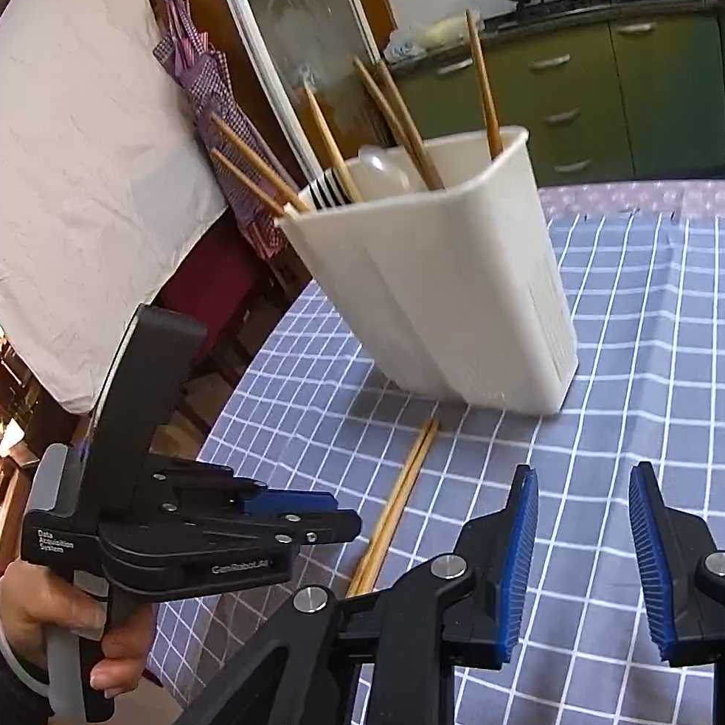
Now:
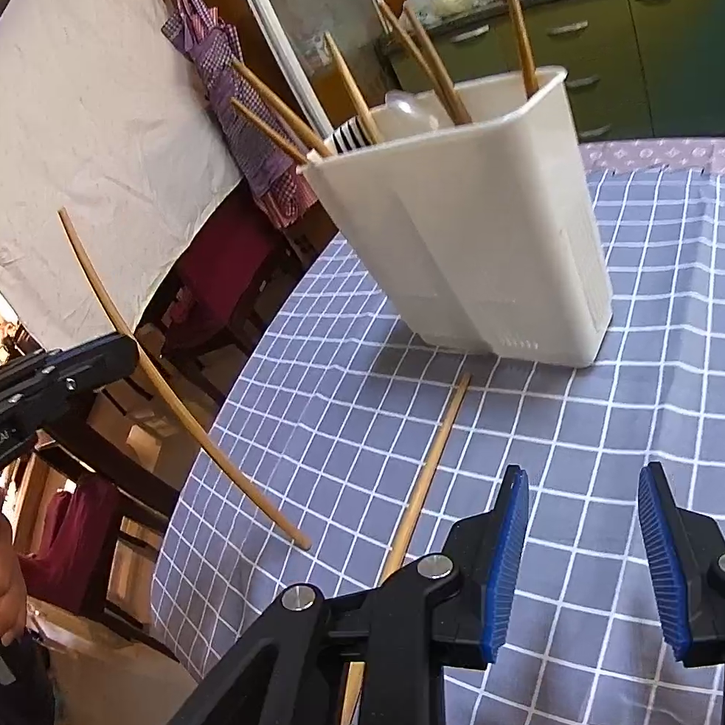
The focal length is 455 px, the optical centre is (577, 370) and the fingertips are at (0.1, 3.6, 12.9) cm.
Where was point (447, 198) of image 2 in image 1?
[414, 257]
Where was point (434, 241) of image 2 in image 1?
[404, 295]
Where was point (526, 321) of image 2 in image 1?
[492, 372]
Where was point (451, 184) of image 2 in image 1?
[418, 244]
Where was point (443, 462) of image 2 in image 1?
[412, 505]
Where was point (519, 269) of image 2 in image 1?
[483, 323]
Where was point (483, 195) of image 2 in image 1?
[446, 255]
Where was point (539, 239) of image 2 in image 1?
[501, 298]
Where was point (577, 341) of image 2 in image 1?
[542, 392]
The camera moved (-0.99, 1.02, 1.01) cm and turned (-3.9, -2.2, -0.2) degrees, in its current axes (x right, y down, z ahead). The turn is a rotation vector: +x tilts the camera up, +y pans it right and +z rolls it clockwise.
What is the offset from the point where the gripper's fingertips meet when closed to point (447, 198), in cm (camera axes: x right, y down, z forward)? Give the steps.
In image 1: (414, 257)
Lens distortion: too large to triangulate
Depth ≈ 17.9 cm
Right of the camera ≈ -5.6 cm
Down from the camera ≈ -7.4 cm
Offset = (right, down, depth) - fingertips = (-5.6, -7.4, 17.9) - (0.1, 3.6, 12.9) = (-5.7, -11.0, 5.0) cm
Between the fingers? no
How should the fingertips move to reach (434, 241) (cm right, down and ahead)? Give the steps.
In image 1: (404, 295)
Lens distortion: too large to triangulate
Depth ≈ 20.7 cm
Right of the camera ≈ -6.9 cm
Down from the camera ≈ -6.3 cm
Offset = (right, down, depth) - fingertips = (-6.9, -6.3, 20.7) - (0.1, 3.6, 12.9) = (-7.0, -9.9, 7.8) cm
Between the fingers? no
